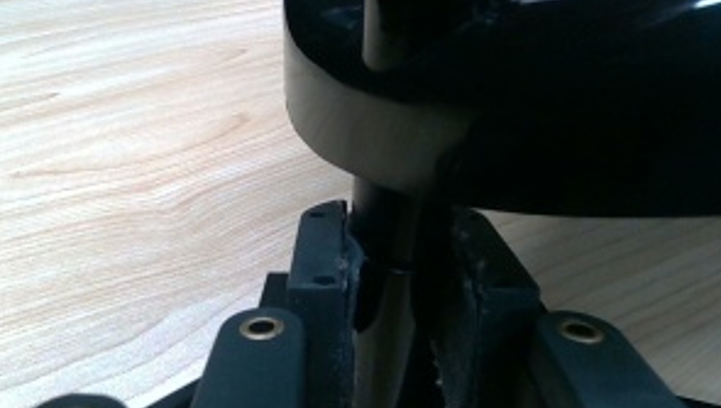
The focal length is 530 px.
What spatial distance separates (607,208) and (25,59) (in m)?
0.31

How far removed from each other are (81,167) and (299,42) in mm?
174

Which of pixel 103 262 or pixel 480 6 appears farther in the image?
pixel 103 262

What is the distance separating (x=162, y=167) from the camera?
0.22m

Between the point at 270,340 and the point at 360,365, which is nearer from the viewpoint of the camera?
the point at 270,340

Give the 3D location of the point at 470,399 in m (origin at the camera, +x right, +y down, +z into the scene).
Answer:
(0.016, 0.029, 0.079)

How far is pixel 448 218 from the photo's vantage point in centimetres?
9.0

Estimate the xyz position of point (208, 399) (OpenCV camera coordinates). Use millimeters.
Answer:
(-17, 22, 58)

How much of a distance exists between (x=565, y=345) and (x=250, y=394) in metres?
0.04

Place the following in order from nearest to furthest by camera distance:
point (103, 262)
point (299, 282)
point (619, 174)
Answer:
point (619, 174) → point (299, 282) → point (103, 262)

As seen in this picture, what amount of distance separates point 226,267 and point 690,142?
149 mm

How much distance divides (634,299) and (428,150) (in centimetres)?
14.7

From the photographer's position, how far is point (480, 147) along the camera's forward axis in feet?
0.20

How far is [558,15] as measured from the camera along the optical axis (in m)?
0.06

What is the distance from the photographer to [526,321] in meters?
0.08

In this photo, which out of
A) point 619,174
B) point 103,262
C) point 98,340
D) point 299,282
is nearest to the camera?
point 619,174

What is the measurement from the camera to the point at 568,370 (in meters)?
0.06

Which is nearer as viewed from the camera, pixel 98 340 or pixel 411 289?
pixel 411 289

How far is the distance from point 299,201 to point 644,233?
0.13 metres

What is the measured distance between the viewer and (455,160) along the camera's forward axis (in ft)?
0.21

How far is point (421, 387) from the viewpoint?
0.11 metres

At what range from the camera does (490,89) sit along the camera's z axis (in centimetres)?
6.0

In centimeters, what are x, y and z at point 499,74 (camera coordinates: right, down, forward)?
(1.5, -1.4, 5.9)
